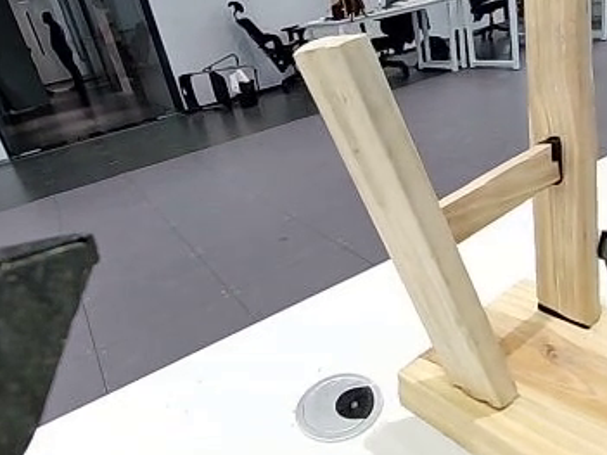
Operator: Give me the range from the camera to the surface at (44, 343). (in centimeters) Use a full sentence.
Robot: From the viewpoint of this photo, the surface at (44, 343) is 8.7 cm away.
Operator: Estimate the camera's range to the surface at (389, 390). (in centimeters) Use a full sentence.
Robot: The depth at the surface at (389, 390) is 36.7 cm.
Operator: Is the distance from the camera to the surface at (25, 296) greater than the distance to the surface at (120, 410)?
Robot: No
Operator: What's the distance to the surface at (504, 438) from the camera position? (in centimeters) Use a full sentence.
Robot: The z-distance from the camera to the surface at (504, 438) is 26.3 cm.
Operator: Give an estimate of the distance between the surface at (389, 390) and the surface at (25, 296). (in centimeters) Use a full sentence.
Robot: The real-world distance between the surface at (389, 390) and the surface at (25, 296) is approximately 32.0 cm.
